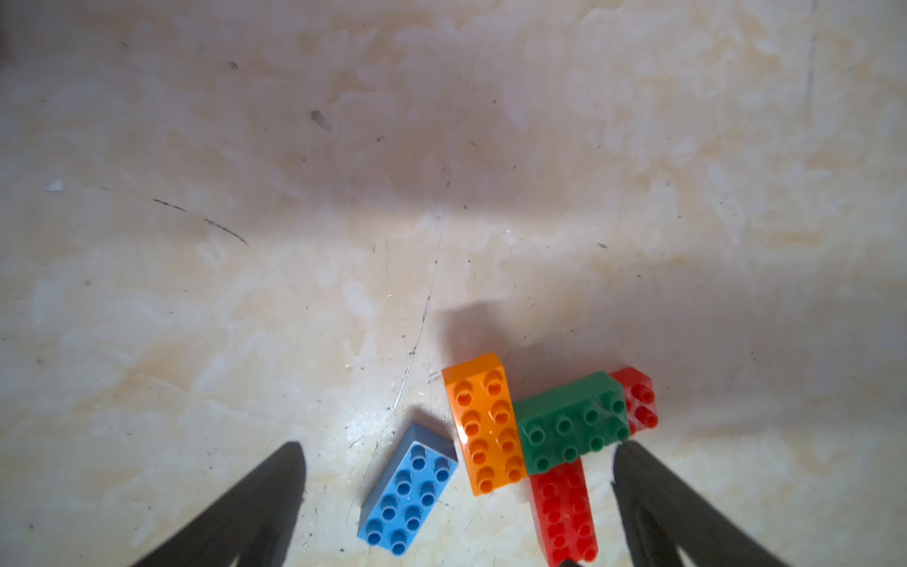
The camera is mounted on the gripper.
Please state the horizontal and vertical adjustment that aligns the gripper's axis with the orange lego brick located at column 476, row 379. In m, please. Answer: 0.010 meters to the right; 0.028 meters down
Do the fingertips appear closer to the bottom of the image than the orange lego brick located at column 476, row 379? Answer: yes
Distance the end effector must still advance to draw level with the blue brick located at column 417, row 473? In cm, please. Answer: 5.5 centimeters
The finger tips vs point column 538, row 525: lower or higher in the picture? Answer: higher
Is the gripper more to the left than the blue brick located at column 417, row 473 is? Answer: no
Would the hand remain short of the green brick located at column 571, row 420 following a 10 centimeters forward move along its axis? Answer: no
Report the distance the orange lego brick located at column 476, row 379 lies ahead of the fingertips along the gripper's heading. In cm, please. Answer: 6.2 centimeters
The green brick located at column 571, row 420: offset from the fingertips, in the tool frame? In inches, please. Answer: 2.5 inches to the right; 2.2 inches down; 2.4 inches forward
